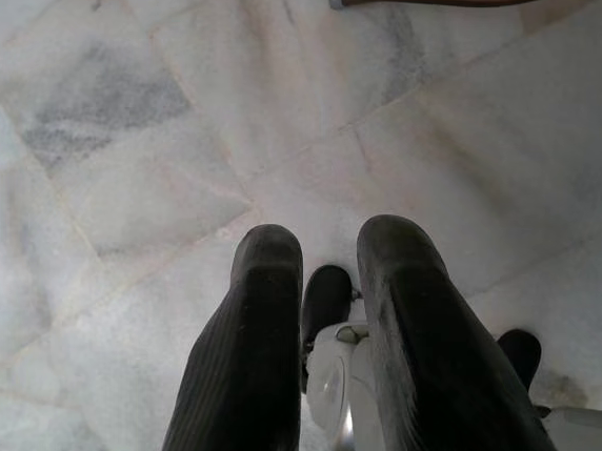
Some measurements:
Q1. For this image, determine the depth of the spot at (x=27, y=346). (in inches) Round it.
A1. I'd estimate 26 in.

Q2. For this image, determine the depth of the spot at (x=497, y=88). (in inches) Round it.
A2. I'd estimate 26 in.

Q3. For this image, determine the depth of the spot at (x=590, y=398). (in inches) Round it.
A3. I'd estimate 26 in.

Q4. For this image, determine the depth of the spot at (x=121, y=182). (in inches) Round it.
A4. I'd estimate 26 in.

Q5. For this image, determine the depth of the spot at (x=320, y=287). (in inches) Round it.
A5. I'd estimate 25 in.

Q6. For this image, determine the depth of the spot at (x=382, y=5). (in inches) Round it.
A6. I'd estimate 27 in.

